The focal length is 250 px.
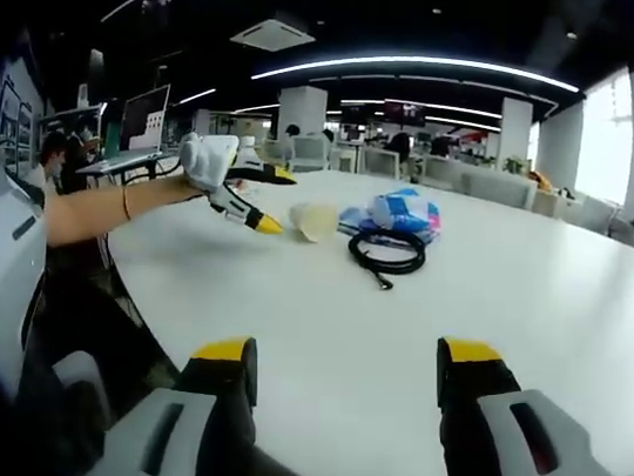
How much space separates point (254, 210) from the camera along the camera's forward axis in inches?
14.56

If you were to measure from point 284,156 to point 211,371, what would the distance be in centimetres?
386.7

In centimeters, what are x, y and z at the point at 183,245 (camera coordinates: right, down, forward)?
(-24.5, 1.4, 40.9)

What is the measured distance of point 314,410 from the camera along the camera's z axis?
0.155m

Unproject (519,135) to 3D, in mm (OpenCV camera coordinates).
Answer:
(4203, -2152, 3597)

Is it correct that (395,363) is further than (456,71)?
No

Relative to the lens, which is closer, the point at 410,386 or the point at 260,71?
the point at 410,386

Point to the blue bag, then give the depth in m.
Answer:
(400, 212), 0.473 m

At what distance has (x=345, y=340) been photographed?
22.9 cm

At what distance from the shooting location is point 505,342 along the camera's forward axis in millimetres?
201

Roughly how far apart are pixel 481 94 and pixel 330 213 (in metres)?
5.864

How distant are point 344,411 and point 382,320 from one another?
12.3 centimetres

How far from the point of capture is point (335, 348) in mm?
219

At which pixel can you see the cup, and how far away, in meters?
(314, 221), 0.445 meters

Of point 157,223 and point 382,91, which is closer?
point 157,223

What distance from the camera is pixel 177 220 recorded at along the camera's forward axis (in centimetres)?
52.8

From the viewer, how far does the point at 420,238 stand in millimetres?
431

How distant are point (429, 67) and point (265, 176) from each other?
509.0cm

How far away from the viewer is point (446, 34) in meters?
2.461
